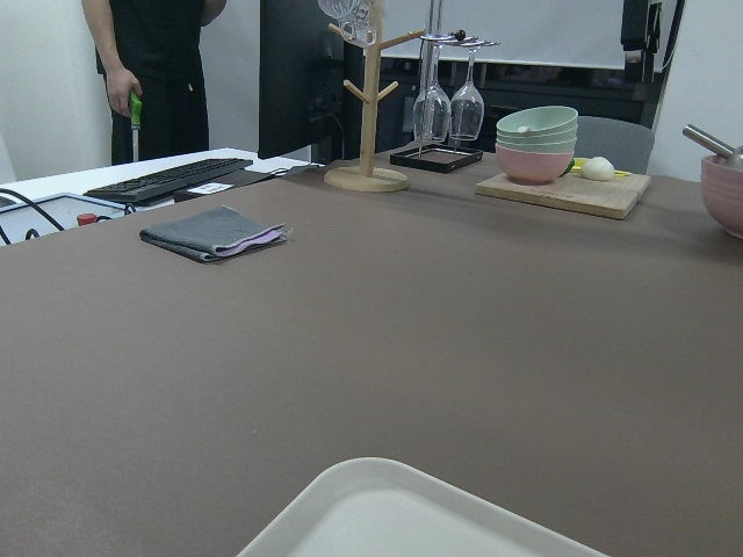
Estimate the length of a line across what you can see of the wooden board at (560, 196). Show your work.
Physical size: about 23.8 cm
Edge pixels: (493, 196), (640, 196)
Size in the image = 640 - 493 = 147 px
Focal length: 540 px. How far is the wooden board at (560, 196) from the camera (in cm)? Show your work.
Distance = focal length * physical size / size in the image = 540 * 23.8 / 147 = 87.4 cm
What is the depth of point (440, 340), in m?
0.43
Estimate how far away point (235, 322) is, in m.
0.45
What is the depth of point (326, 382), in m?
0.37
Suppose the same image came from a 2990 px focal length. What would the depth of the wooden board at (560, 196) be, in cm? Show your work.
Distance = focal length * physical size / size in the image = 2990 * 23.8 / 147 = 484.1 cm
